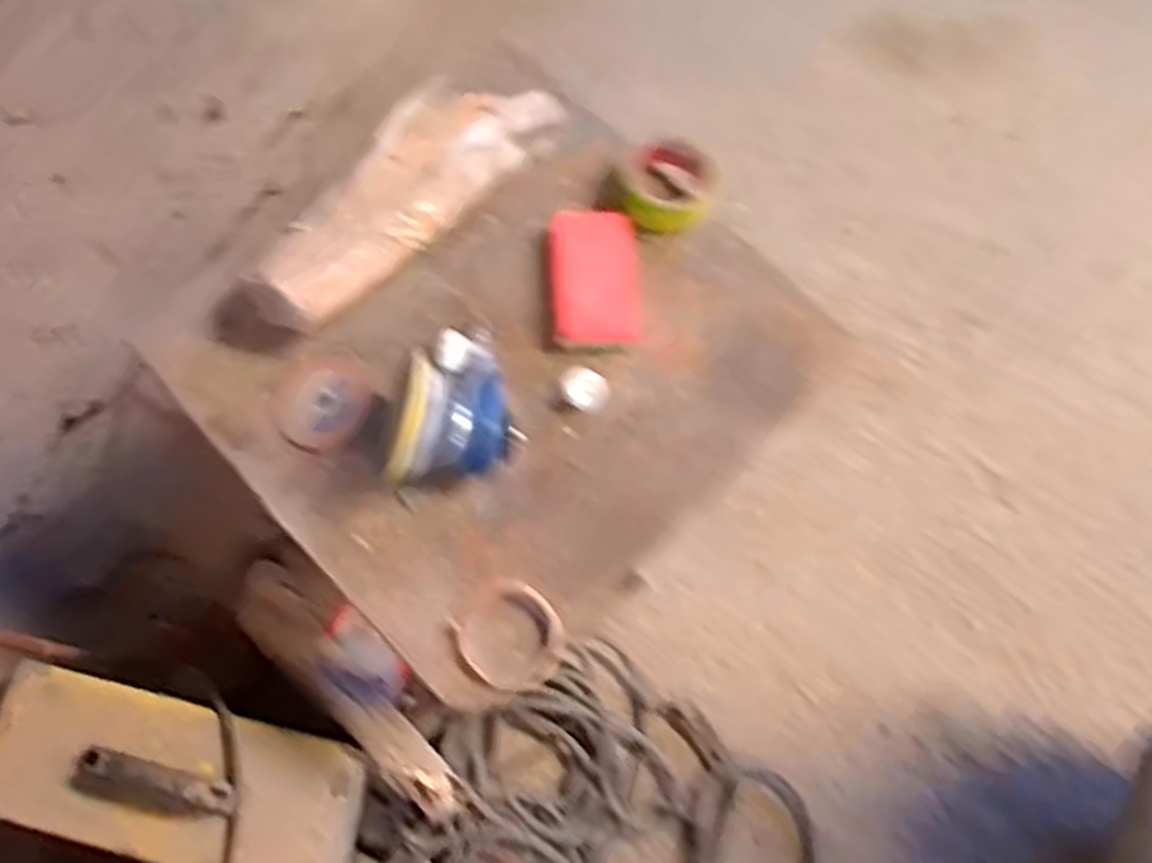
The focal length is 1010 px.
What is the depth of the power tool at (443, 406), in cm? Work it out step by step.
Edge pixels: (451, 328), (451, 477)
Physical size across the line of sight ≈ 13.3 cm
Size in pixels = 477 − 328 = 149 px
Distance = focal length × physical size / size in pixels = 1010 × 13.3 / 149 = 90.2 cm
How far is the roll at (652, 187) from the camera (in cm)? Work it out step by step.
Edge pixels: (604, 184), (716, 184)
Physical size across the line of sight ≈ 11.1 cm
Size in pixels = 716 − 604 = 112 px
Distance = focal length × physical size / size in pixels = 1010 × 11.1 / 112 = 100.1 cm
